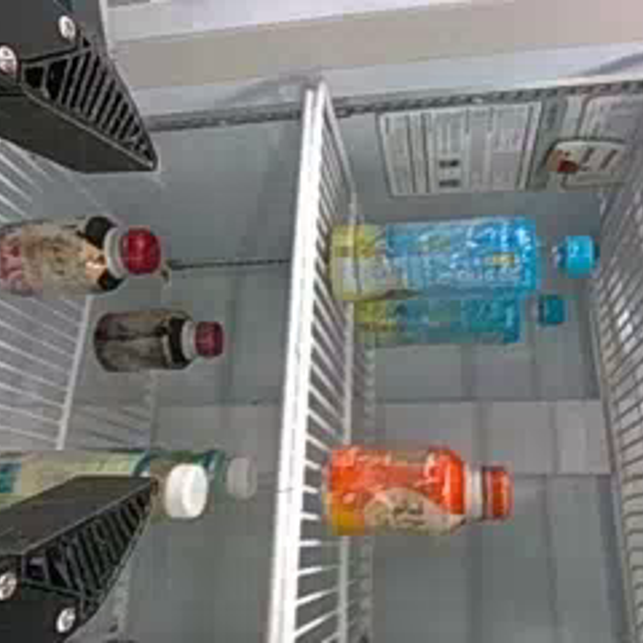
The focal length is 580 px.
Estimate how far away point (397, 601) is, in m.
0.653
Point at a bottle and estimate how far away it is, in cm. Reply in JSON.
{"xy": [413, 491], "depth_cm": 39.8}
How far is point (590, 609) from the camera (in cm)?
62.9
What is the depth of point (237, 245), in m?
0.740
